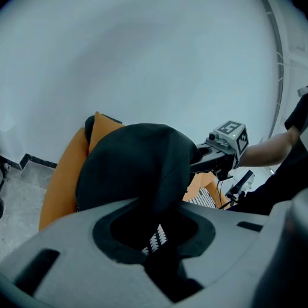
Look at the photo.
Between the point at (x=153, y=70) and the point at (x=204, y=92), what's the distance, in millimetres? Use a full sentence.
The straight-line distance between the point at (x=153, y=70) and the point at (x=204, y=92) is 417 mm.
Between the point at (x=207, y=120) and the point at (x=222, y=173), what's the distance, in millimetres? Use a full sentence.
The straight-line distance between the point at (x=207, y=120) and the point at (x=222, y=173) is 696 mm.
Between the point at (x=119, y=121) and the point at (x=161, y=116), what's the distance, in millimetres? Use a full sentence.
The straight-line distance between the point at (x=119, y=121) and the point at (x=161, y=116) is 279 mm.
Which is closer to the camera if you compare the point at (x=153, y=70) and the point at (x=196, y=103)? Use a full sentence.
Looking at the point at (x=153, y=70) and the point at (x=196, y=103), the camera sits closer to the point at (x=153, y=70).
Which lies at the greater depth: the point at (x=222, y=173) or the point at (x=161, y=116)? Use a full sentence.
As for the point at (x=222, y=173) and the point at (x=161, y=116), the farther away is the point at (x=161, y=116).
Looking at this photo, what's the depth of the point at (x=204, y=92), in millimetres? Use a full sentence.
Looking through the camera, the point at (x=204, y=92) is about 547 mm away.
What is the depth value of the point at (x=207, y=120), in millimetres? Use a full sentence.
The camera's distance to the point at (x=207, y=120) comes out to 748 mm.
